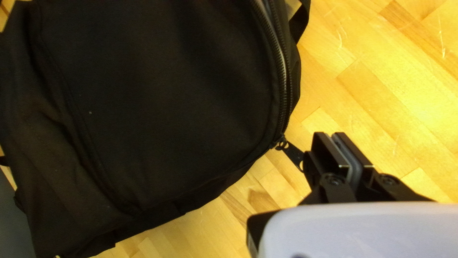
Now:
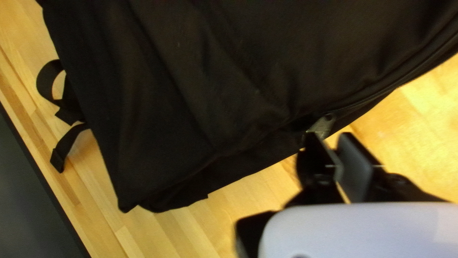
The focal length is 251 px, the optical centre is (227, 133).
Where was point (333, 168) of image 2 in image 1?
on the gripper
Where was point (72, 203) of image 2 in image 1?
hidden
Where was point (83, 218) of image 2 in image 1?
out of view
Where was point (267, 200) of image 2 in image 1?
[222, 243]
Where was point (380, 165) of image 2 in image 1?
on the gripper
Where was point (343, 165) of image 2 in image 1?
on the gripper
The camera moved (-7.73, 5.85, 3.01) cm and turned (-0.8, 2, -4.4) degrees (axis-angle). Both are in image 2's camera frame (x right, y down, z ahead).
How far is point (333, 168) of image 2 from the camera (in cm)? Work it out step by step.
Match in image 1: it moves with the camera, so can't triangulate
Estimated depth ≈ 11.8 cm
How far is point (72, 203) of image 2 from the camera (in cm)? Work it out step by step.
Match in image 1: hidden, so can't triangulate
Estimated depth ≈ 41.3 cm
